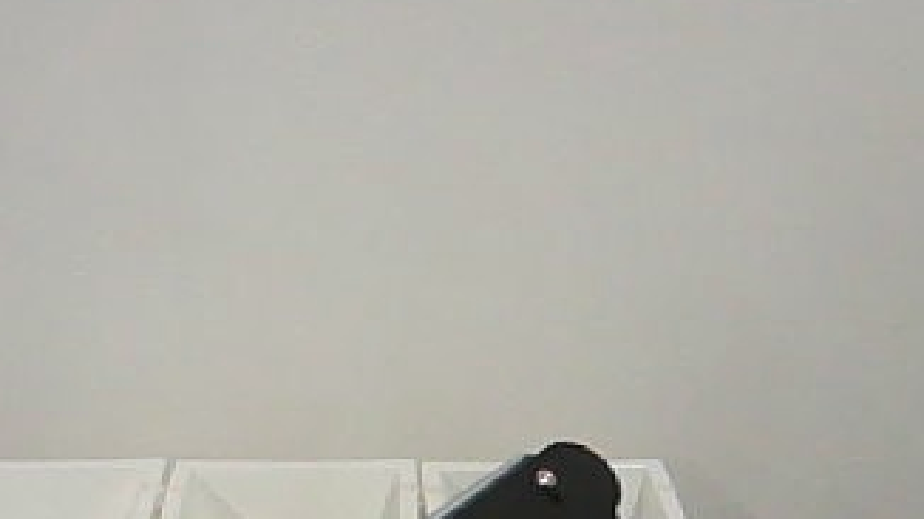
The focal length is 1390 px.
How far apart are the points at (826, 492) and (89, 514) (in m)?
0.50
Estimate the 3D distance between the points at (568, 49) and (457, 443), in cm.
27.1
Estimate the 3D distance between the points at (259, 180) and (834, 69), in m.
0.36
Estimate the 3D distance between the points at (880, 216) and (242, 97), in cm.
41.2
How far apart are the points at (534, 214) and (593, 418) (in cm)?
15.0
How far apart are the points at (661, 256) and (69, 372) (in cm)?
39.4
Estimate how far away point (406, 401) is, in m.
0.94
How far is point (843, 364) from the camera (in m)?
0.93
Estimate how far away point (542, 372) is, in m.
0.93
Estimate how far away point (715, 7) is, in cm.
83.4
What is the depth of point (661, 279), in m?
0.90
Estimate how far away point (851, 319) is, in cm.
91.5
